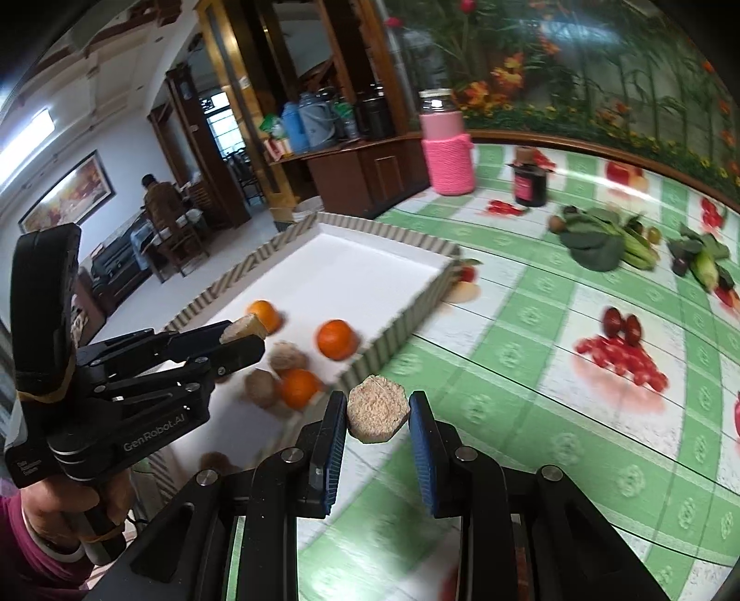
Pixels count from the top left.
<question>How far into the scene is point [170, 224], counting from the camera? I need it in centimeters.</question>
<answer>~231.4 cm</answer>
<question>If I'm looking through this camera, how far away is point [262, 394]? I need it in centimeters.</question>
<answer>~20.8 cm</answer>
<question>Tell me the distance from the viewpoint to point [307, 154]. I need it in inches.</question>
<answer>~54.4 in</answer>
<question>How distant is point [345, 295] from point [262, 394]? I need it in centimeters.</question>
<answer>~13.0 cm</answer>
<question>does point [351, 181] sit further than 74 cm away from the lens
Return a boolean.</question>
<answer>true</answer>
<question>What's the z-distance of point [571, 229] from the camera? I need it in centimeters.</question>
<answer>~27.0 cm</answer>
